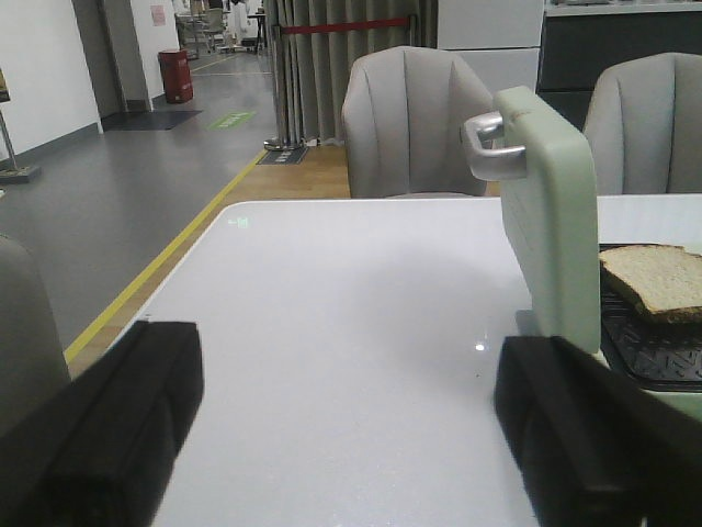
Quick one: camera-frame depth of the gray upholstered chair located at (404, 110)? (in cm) approx. 173.3 cm
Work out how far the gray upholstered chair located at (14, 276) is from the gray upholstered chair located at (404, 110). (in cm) approx. 125.1 cm
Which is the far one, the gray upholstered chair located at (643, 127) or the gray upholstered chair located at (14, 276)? the gray upholstered chair located at (643, 127)
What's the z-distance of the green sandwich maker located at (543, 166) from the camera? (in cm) approx. 34.6 cm
